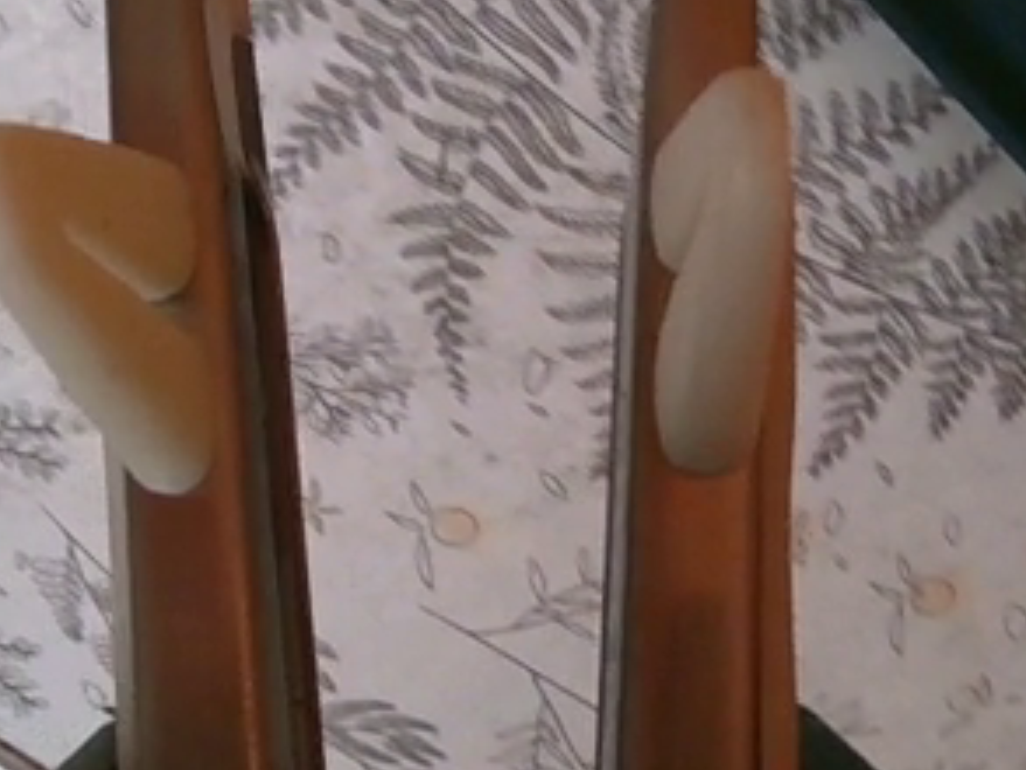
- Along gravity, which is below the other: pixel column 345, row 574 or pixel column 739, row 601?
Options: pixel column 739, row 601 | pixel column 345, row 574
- pixel column 345, row 574
